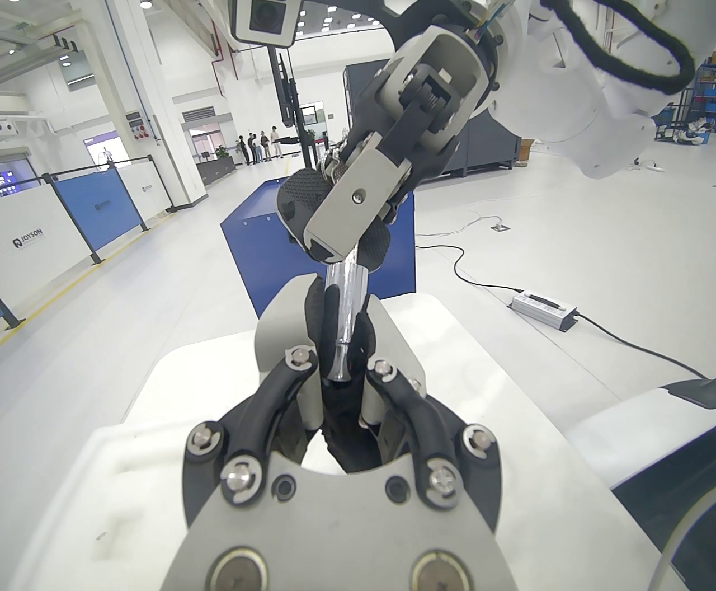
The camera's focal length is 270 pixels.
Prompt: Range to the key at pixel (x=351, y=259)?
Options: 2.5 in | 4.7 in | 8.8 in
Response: 4.7 in

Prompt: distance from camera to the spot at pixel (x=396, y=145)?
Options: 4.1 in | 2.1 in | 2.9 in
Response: 4.1 in

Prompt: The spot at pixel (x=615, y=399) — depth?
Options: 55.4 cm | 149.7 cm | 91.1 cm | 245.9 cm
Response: 91.1 cm

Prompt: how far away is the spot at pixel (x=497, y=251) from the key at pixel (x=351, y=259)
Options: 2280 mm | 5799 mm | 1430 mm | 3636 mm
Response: 2280 mm

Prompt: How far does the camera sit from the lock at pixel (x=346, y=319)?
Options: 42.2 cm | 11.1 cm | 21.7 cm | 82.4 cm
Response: 11.1 cm

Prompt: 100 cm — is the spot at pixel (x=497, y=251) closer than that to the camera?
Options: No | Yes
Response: No

